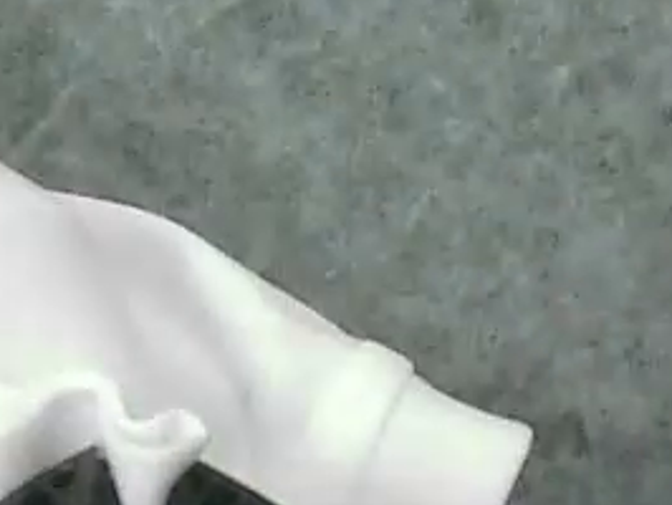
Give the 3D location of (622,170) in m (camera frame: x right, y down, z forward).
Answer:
(0.043, -0.012, 0.180)

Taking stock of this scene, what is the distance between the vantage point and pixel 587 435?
0.176 metres

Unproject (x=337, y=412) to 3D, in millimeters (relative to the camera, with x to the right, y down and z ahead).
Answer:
(0, 22, 159)

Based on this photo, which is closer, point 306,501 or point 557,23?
point 306,501

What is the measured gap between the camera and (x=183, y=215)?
0.165m

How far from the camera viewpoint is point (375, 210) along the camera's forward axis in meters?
0.171

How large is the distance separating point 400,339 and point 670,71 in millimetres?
58

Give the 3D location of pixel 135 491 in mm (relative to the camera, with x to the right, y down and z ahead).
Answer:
(-22, 26, 123)

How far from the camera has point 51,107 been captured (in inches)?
6.38

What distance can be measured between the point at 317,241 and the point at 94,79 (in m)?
0.040

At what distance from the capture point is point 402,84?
173 millimetres

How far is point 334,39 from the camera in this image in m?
0.172

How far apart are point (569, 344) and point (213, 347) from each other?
0.055 meters

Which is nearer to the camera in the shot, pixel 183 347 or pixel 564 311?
pixel 183 347

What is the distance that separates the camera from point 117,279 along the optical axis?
153mm

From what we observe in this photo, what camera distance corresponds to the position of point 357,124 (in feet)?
0.563

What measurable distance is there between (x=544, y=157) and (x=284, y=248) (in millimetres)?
42

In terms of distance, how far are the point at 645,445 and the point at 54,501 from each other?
0.320 ft

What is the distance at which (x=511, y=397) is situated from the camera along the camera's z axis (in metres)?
0.174
